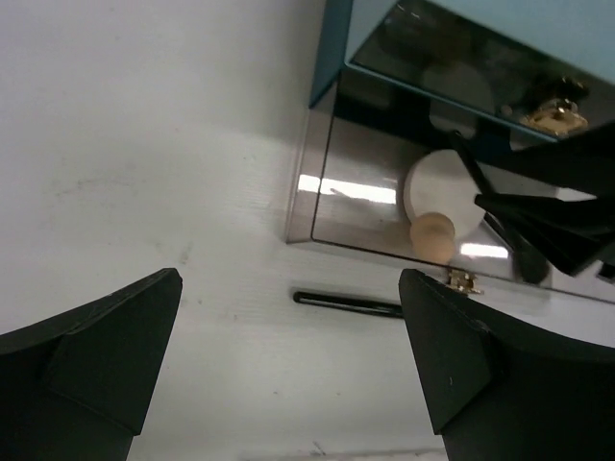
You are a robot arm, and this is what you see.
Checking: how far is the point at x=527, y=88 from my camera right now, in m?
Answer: 0.269 m
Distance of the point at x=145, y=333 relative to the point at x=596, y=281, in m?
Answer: 0.518 m
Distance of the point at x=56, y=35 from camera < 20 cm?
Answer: No
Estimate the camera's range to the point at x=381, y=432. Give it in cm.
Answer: 34.3 cm
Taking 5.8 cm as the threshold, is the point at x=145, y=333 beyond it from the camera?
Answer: Yes
